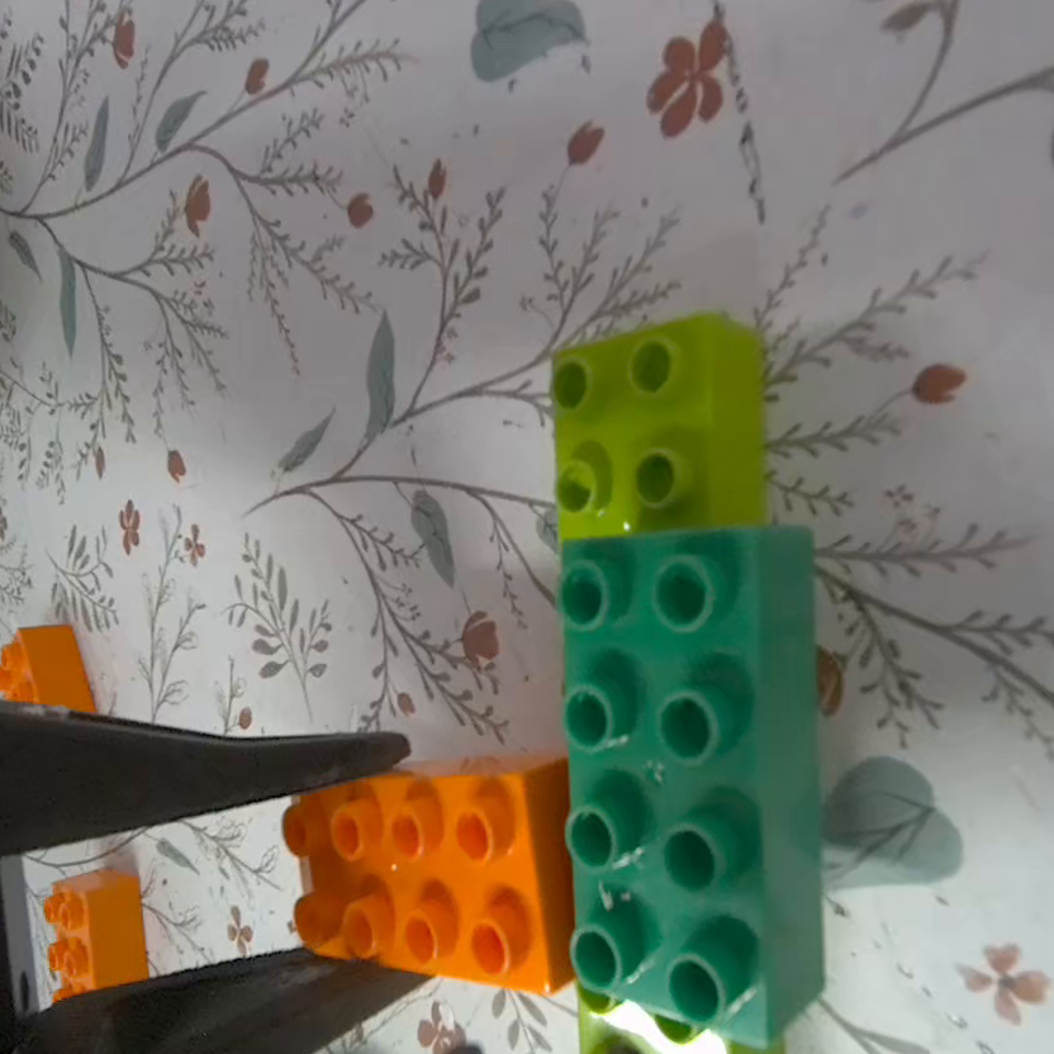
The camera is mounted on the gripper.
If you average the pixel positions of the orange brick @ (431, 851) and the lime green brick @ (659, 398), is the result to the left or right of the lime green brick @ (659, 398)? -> Left.
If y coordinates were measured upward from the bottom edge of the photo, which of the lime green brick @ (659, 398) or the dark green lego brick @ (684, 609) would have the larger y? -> The lime green brick.
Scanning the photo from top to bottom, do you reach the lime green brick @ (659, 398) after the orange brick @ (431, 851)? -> No.
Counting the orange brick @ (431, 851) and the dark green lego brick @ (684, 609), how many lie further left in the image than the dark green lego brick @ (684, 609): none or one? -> One.
